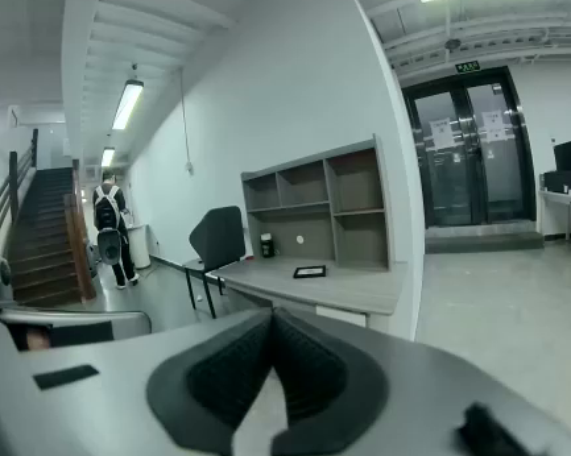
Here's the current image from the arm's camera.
### What's the z-distance of the surface at (418, 74) from the camera?
2.28 m

### For the surface at (180, 114) and the surface at (414, 106), whose distance to the camera is larger?
the surface at (414, 106)

### At what distance from the camera does the surface at (284, 261) appear?
1.23 m

### depth from camera for the surface at (346, 181)
1.00 m

### From the camera, how far is the surface at (365, 305)?
0.63 m

### Determine the distance from the surface at (418, 74) to the surface at (346, 181).
3.07 m

